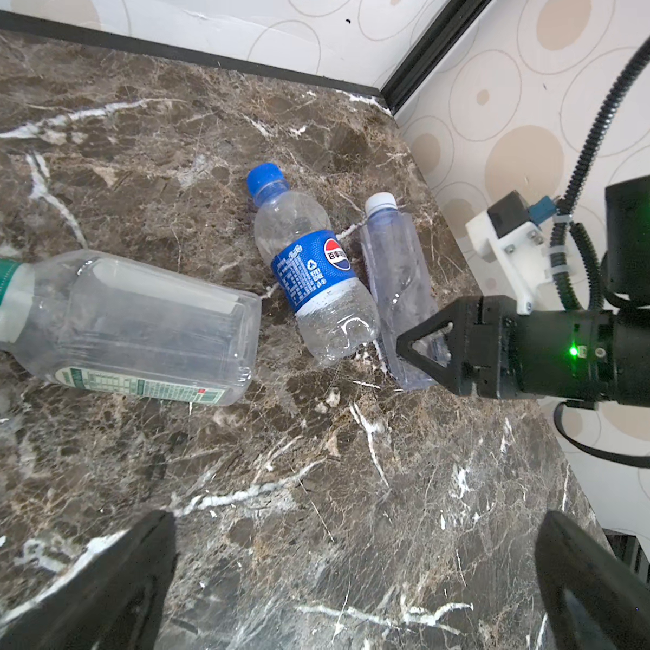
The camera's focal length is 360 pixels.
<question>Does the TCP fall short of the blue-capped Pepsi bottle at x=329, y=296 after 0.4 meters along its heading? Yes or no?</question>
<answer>no</answer>
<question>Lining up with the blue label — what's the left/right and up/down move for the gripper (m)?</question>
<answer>left: 0.029 meters and up: 0.005 meters</answer>
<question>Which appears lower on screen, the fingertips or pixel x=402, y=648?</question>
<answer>pixel x=402, y=648</answer>
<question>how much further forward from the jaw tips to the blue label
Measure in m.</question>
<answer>about 0.196 meters</answer>
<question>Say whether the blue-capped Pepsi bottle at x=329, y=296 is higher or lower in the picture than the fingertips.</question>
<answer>higher</answer>
